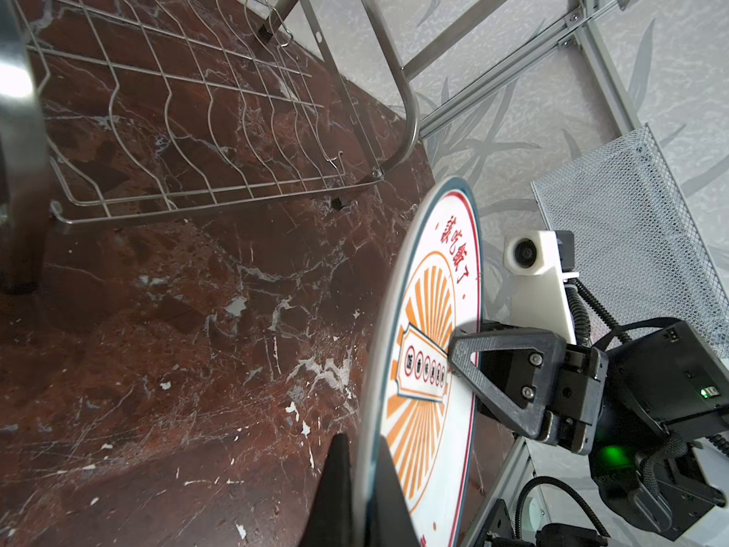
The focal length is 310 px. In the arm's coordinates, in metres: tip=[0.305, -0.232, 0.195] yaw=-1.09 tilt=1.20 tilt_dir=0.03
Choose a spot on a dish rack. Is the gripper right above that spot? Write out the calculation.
Dish rack: at (208, 174)
Where the gripper would land: (144, 467)
Gap right in the picture ≈ -0.020 m (measured in the arm's xy plane; from this camera angle, the point appears right of the landing spot)
Gap up in the picture ≈ 0.223 m
Picture right, in the arm's axes = (cos(yaw), sin(yaw)) = (cos(-1.09), sin(-1.09)) = (0.462, -0.887)
Picture up, in the arm's axes = (-sin(yaw), cos(yaw)) = (0.887, 0.462)
Move = gap right × picture right + gap up × picture up = -0.020 × (0.462, -0.887) + 0.223 × (0.887, 0.462) = (0.189, 0.121) m
New position = tip + move = (0.305, -0.232) + (0.189, 0.121) = (0.494, -0.111) m
Distance to move = √(0.189² + 0.121²) = 0.224 m
Lined up (within 0.02 m)? 0.224 ≥ 0.02, so no
